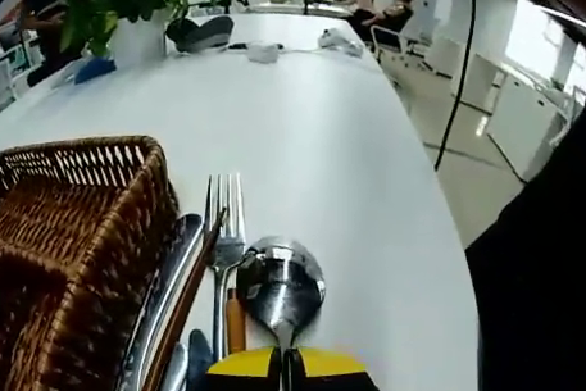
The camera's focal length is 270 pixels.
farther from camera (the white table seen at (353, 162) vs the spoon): white table
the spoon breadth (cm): 5.0
